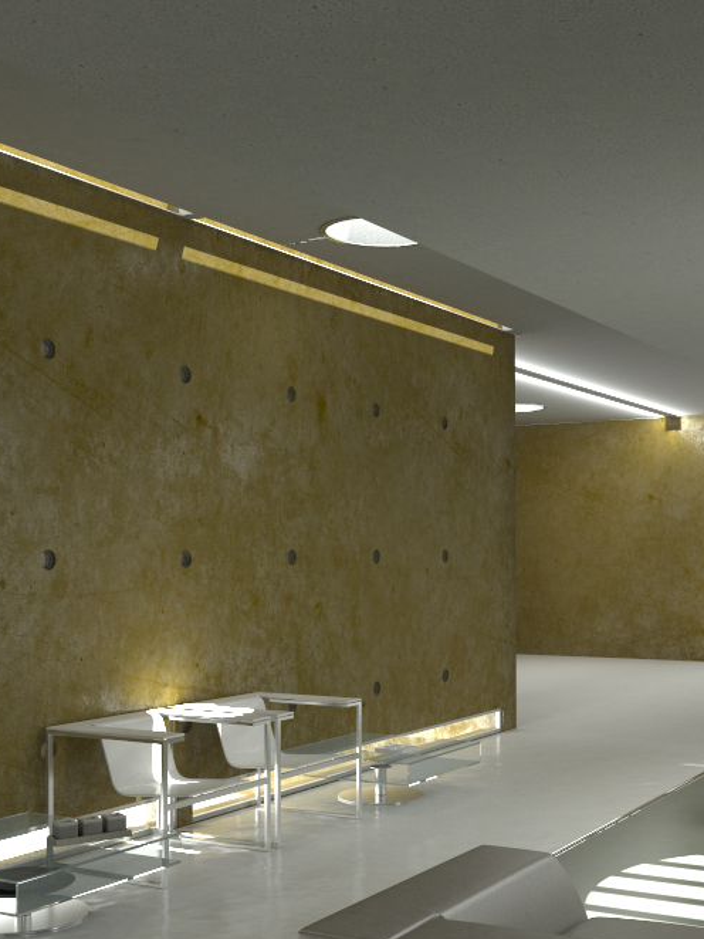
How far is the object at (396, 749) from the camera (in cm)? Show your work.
Endpoints: (375, 750), (418, 747)
Real span ≈ 25.9 cm
Apparent span = √((418 - 375)² + (750 - 747)²) = 43 px
Focal length ≈ 1260 px
Distance = focal length × real span / apparent span = 1260 × 25.9 / 43 = 758.9 cm
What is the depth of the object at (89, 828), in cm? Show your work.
Endpoints: (49, 840), (130, 833)
Real span ≈ 33.7 cm
Apparent span = √((130 - 49)² + (840 - 833)²) = 81 px
Distance = focal length × real span / apparent span = 1260 × 33.7 / 81 = 524.2 cm
